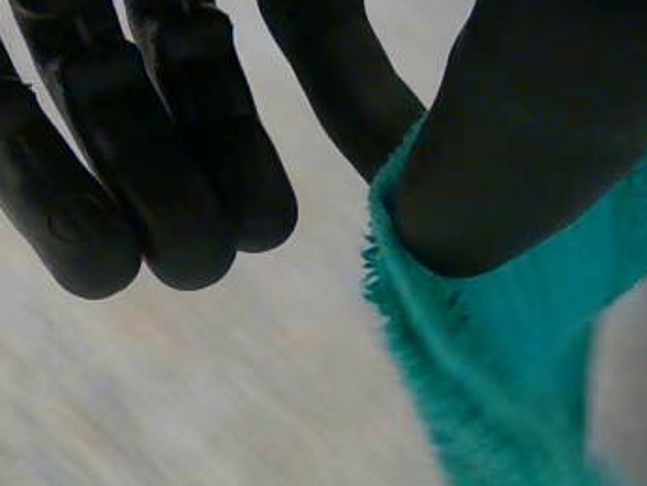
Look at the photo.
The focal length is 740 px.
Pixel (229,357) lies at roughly 55 cm from the camera.
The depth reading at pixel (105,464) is 55 cm.
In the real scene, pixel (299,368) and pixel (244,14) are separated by 27 cm, point to point.
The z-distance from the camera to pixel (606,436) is 55 cm.
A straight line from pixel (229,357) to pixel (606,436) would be 29 cm long.
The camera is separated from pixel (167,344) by 55 cm.
